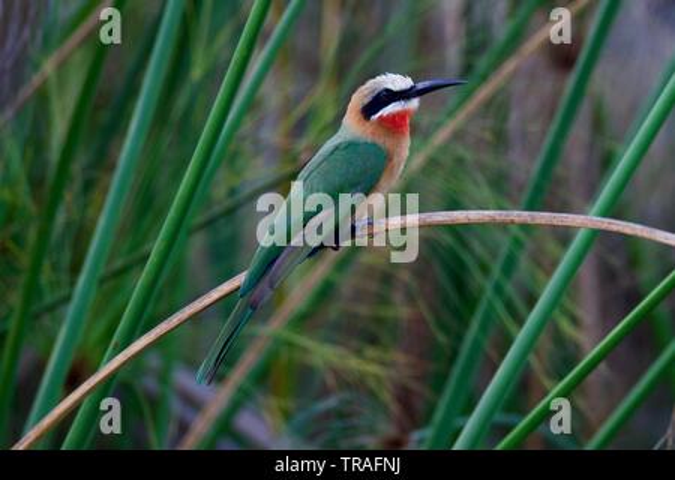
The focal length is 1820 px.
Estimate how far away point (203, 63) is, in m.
1.22
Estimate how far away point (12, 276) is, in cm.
126.4
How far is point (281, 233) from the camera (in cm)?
91.1
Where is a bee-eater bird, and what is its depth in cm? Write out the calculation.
Position in the image: (332, 176)
Endpoints: (197, 380), (431, 80)
Span in pixels = sqrt((431 - 197)**2 + (380 - 80)**2) = 380 px
Actual span ~ 20.8 cm
Distance from the camera = focal length * actual span / span in pixels = 1820 * 20.8 / 380 = 99.6 cm
